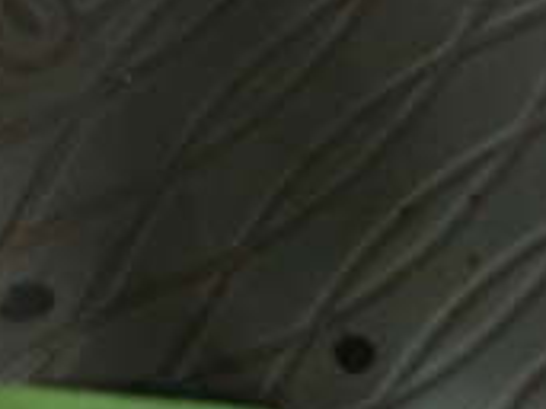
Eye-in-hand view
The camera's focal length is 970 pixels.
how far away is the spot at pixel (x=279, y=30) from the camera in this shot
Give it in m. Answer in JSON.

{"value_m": 0.093}

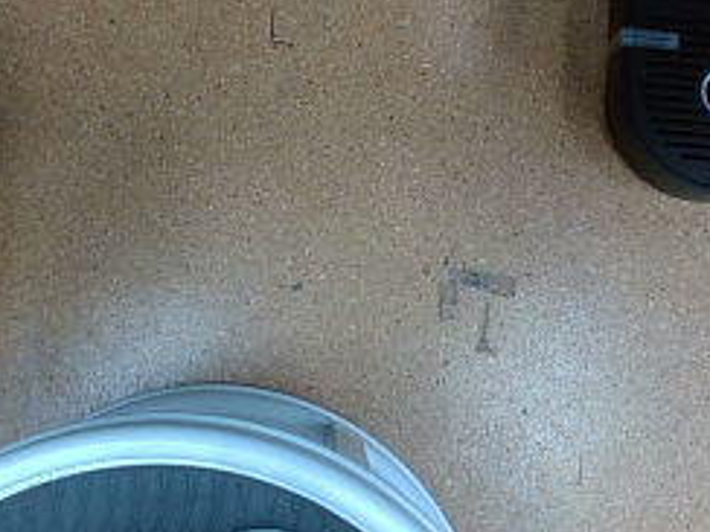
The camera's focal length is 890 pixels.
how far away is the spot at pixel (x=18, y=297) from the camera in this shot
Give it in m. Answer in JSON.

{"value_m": 0.519}

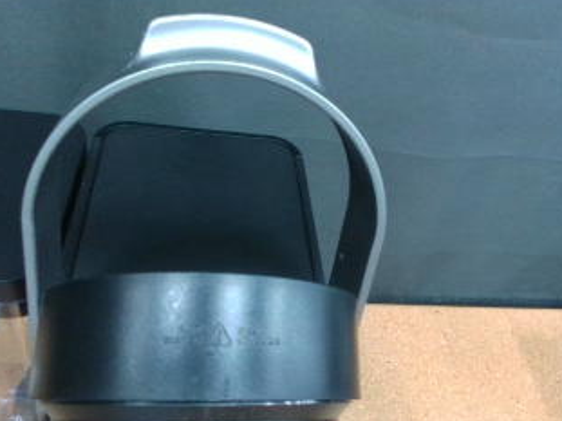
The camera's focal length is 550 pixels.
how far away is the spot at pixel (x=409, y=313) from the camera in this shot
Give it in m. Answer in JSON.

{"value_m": 0.653}

